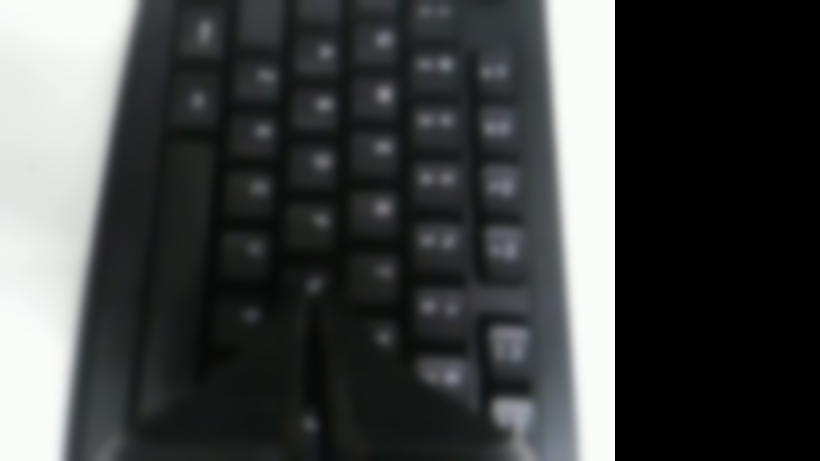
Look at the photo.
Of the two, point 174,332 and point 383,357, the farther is point 174,332.
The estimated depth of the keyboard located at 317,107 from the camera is 15 centimetres.
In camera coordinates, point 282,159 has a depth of 15 centimetres.
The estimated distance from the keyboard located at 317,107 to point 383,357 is 9 centimetres.
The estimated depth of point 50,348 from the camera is 16 centimetres.
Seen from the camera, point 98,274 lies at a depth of 15 centimetres.
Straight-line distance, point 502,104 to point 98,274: 14 centimetres.
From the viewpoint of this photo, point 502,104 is 15 centimetres away.
